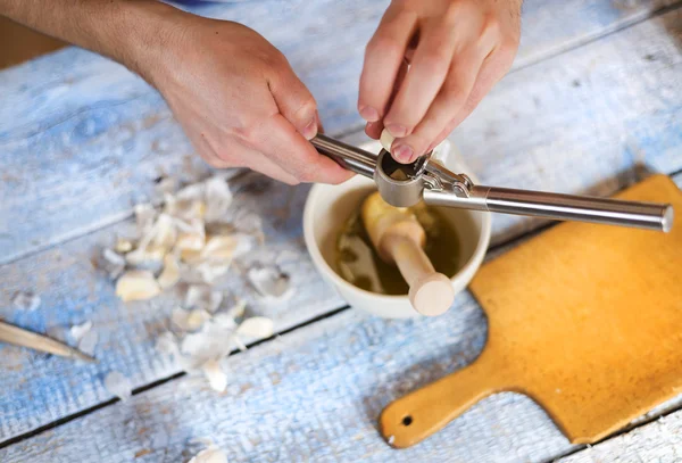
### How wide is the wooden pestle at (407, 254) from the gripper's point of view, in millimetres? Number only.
30

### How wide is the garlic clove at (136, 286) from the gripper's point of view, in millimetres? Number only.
23

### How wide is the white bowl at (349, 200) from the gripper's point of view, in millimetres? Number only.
135

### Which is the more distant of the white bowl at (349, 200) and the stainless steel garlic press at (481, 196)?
white bowl

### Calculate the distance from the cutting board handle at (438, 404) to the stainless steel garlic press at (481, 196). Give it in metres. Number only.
0.175

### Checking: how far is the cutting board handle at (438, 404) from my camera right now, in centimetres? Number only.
71.7

